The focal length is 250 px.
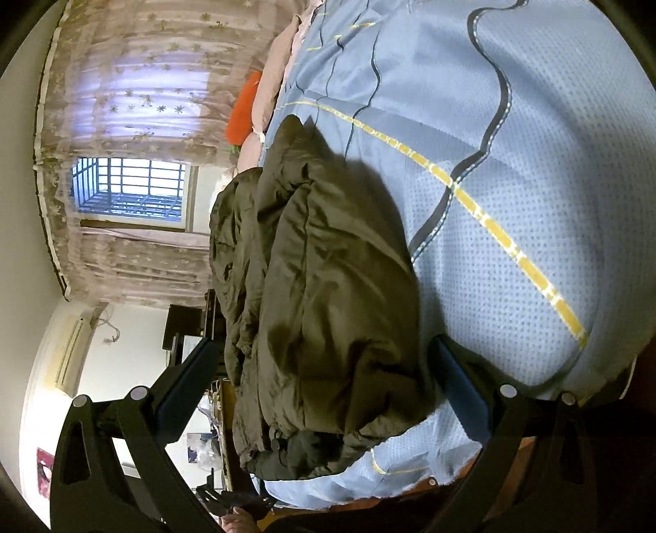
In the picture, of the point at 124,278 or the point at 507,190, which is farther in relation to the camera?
the point at 124,278

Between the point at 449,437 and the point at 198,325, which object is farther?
the point at 198,325

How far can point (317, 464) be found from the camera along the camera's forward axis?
0.137 metres

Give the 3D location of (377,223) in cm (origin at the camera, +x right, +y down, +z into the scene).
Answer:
(2.8, -2.3, 12.9)

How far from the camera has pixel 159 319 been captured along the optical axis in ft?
6.806

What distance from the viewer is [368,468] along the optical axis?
12.6cm

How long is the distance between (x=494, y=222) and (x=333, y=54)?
38.5 centimetres

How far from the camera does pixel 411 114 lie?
12.8 centimetres

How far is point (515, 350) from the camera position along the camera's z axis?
62 mm

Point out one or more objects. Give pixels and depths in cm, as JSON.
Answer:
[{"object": "cover", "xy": [497, 110], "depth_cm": 6.9}]

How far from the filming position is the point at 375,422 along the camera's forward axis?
0.087 meters

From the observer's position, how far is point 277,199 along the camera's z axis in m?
0.262

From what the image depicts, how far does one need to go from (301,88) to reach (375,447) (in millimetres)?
575

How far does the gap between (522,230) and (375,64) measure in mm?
207

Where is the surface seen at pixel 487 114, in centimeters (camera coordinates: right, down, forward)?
(6.8, -6.3, 7.4)

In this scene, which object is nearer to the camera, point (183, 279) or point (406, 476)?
point (406, 476)

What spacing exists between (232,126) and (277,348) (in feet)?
5.308

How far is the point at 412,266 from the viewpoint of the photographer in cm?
11.6
